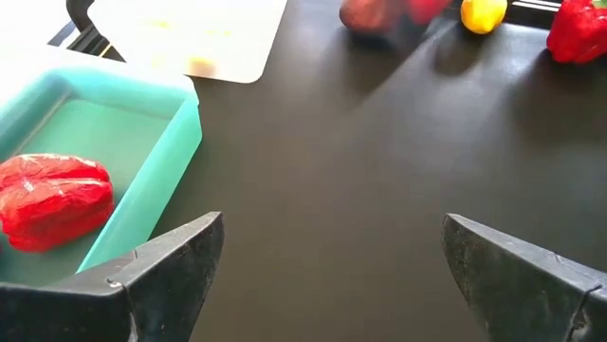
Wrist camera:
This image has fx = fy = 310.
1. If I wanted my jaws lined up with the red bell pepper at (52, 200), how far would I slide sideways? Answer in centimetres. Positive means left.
20.3
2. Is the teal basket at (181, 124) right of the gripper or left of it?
left
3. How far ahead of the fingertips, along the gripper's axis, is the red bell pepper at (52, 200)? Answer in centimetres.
11.3
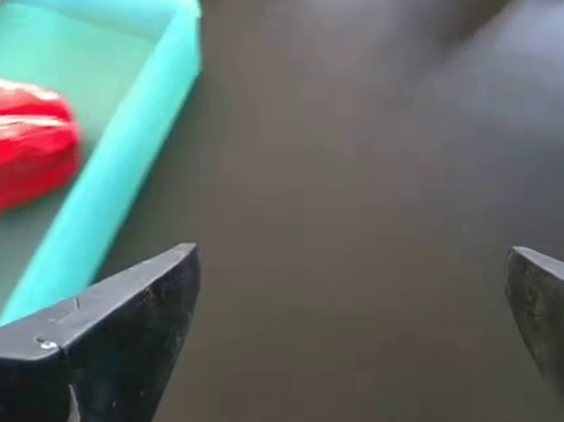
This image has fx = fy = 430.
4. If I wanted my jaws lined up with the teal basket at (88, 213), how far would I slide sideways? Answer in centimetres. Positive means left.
12.9
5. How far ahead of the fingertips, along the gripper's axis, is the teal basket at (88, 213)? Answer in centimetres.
10.7
